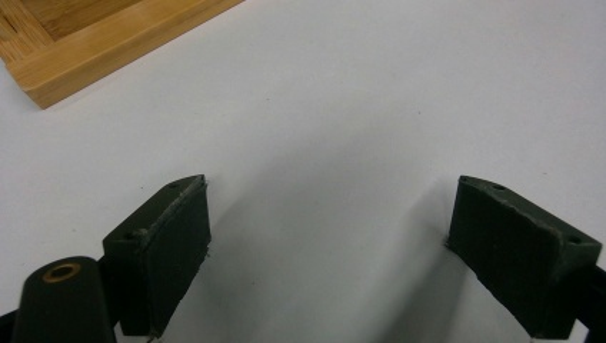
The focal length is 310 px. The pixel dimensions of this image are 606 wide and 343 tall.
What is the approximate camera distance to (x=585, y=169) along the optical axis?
0.119 meters

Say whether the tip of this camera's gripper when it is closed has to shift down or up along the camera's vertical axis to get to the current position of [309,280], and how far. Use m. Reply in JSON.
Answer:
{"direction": "down", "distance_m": 0.028}

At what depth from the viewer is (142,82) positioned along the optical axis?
13.5 centimetres

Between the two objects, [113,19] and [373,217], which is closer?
[373,217]

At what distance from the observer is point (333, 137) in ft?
0.410

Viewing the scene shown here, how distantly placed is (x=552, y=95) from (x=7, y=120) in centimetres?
23.0

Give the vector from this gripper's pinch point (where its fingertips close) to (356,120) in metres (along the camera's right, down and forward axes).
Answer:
(0.013, -0.029, 0.015)

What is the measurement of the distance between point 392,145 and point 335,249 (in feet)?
0.158

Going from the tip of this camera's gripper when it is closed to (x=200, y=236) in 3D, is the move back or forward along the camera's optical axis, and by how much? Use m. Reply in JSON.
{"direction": "back", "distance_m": 0.028}

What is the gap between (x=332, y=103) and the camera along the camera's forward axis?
0.132m

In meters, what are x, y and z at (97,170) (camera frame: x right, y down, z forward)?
(-0.077, 0.000, 0.115)

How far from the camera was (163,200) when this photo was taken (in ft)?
0.245

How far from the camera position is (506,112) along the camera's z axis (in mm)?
131

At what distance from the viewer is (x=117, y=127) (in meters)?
0.124

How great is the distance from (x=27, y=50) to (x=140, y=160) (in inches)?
2.80

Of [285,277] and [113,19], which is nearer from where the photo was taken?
[285,277]

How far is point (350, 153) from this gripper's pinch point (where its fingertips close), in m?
0.019

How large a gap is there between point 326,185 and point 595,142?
0.111 m

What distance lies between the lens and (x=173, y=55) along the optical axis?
0.143 metres

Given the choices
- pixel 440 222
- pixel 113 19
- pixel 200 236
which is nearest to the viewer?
pixel 200 236

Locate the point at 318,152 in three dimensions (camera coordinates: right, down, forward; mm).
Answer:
(6, -8, 122)

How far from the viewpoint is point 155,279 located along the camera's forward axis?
0.206 ft

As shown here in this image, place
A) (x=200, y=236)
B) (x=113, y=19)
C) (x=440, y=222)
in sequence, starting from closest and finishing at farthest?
(x=200, y=236) < (x=440, y=222) < (x=113, y=19)

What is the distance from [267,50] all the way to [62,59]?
0.280 feet

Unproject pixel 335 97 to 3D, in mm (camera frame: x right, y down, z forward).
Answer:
(14, -32, 134)

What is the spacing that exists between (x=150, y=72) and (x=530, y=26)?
0.610 feet
